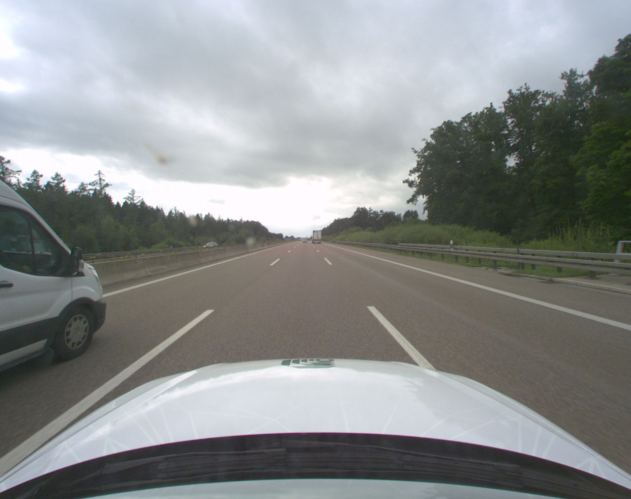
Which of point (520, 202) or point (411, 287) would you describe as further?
point (520, 202)

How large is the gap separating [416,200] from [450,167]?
2514 cm

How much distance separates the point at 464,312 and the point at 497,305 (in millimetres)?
1206

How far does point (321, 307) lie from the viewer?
731 centimetres

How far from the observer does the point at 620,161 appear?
2783 cm

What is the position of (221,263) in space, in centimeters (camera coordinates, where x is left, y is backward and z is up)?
(609, -2048, -89)

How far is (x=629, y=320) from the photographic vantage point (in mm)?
6029

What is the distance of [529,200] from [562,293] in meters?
65.7

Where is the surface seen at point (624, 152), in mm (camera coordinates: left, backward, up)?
(-25564, -27658, 7975)

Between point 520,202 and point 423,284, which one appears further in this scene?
point 520,202

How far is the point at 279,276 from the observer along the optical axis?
13484 millimetres

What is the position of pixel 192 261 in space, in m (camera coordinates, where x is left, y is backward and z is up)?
(7.44, -19.04, -0.67)

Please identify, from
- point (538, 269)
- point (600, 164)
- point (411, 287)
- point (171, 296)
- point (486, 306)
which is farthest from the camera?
point (600, 164)

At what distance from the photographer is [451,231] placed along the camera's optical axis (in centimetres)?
4008

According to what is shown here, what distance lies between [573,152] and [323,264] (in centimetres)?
3699

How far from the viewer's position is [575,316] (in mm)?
6367

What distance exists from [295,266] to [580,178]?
3950 cm

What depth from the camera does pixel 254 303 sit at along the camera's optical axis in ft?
25.2

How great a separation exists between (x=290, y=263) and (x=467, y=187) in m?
40.5

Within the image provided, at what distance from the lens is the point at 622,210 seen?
3118 cm

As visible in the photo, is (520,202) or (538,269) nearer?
(538,269)

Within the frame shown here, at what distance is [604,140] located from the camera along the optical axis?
33015 mm

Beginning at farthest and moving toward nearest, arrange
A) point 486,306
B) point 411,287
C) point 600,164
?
point 600,164
point 411,287
point 486,306
